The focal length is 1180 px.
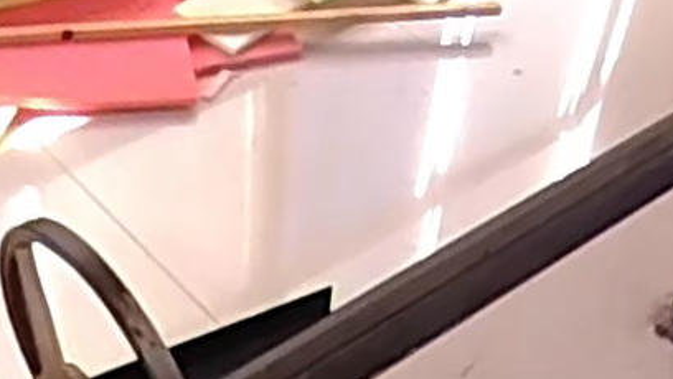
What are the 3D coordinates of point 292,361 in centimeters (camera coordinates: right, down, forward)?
(-4.1, 16.1, 110.1)

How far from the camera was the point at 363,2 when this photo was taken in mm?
2397

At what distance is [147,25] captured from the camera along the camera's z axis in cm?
232.5

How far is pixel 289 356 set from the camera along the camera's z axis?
1.099m

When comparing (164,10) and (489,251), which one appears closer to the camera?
(489,251)

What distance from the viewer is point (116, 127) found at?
2.096 metres

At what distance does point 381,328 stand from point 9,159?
1126 mm

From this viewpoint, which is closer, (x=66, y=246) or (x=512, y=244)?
(x=66, y=246)

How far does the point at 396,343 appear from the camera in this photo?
1155 millimetres

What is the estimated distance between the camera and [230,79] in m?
2.204

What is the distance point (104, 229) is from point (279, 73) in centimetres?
45.4

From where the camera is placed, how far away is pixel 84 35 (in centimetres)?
227.8

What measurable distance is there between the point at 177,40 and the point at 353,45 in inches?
13.56

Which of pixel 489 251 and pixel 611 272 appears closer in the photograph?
pixel 489 251

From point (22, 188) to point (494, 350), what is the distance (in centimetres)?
90.1

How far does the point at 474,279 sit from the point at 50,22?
1.344 meters

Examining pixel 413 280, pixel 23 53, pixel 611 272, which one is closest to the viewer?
pixel 413 280

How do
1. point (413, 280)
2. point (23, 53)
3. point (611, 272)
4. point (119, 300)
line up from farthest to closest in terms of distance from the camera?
point (23, 53) > point (611, 272) > point (413, 280) > point (119, 300)

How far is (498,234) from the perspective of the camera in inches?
48.96

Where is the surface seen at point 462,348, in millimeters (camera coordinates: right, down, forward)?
(194, 244, 1810)

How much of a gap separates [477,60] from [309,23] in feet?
1.173

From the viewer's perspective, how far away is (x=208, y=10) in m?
2.417

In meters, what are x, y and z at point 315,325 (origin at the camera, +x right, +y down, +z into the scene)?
(-0.020, 0.130, 1.128)
